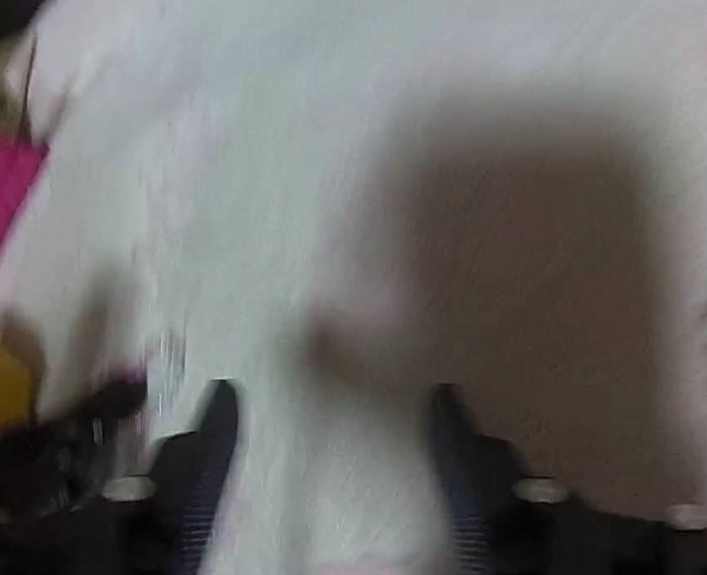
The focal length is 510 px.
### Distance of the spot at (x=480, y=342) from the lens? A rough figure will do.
roughly 0.14m

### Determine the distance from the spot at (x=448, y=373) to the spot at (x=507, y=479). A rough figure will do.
roughly 0.06m

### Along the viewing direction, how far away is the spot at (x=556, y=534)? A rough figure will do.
roughly 0.07m

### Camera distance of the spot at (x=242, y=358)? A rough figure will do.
roughly 0.20m

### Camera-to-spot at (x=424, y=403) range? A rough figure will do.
roughly 0.15m

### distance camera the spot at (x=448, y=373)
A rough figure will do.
roughly 0.14m

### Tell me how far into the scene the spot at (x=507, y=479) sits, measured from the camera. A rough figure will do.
roughly 0.08m

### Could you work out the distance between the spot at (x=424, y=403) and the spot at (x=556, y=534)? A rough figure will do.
roughly 0.08m

